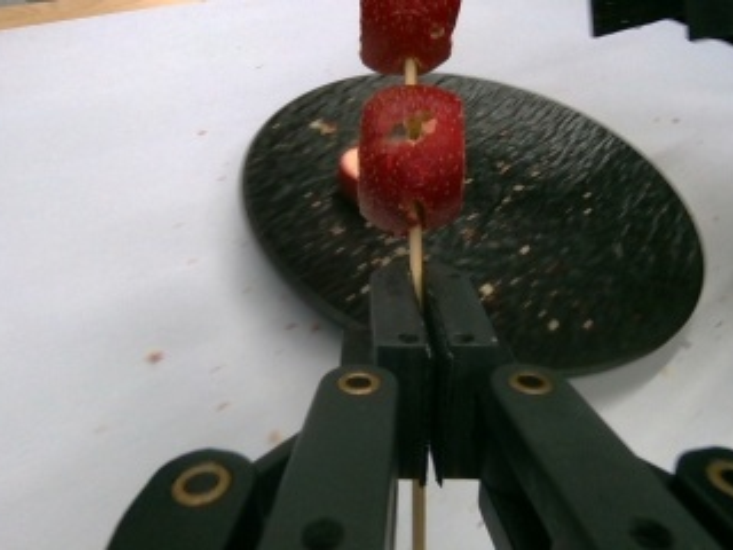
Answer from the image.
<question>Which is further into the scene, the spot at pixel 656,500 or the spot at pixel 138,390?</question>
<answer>The spot at pixel 138,390 is more distant.</answer>
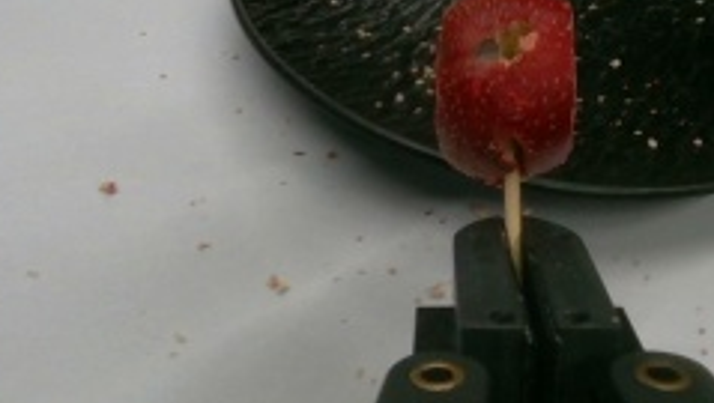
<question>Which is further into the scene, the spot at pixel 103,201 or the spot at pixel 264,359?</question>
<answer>The spot at pixel 103,201 is more distant.</answer>
